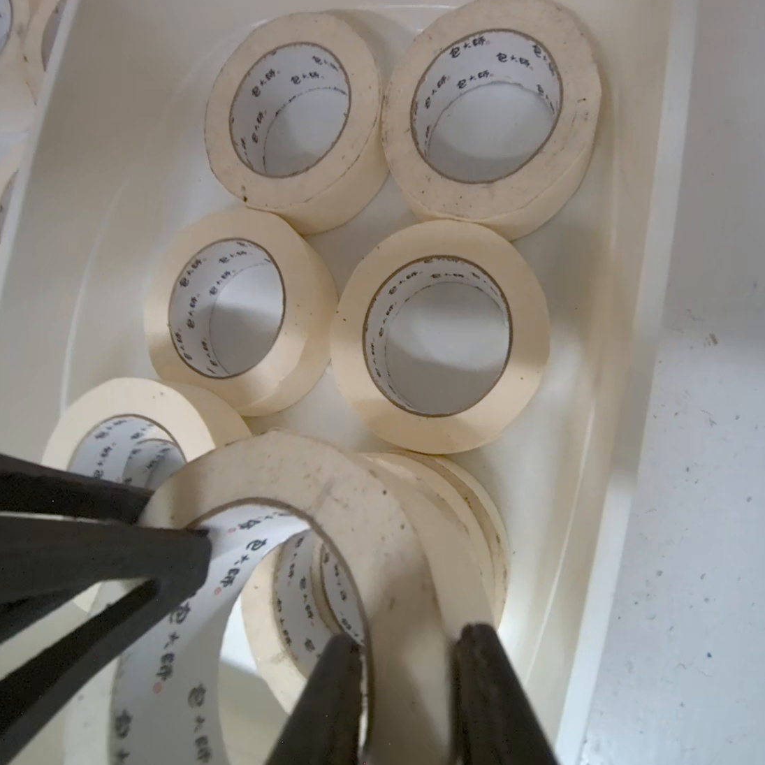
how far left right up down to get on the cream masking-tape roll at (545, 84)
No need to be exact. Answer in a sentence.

To point right at the cream masking-tape roll at (545, 84), I need to shift 78 millimetres right and 117 millimetres up.

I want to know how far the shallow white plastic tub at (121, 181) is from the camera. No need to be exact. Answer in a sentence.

Looking through the camera, the shallow white plastic tub is about 308 millimetres away.

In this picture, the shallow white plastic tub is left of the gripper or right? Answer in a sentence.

To bring the tool in line with the shallow white plastic tub, nudge it left.

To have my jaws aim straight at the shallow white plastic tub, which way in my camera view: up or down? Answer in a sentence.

Per the wrist feed, pointing the jaws at the shallow white plastic tub needs a move up.

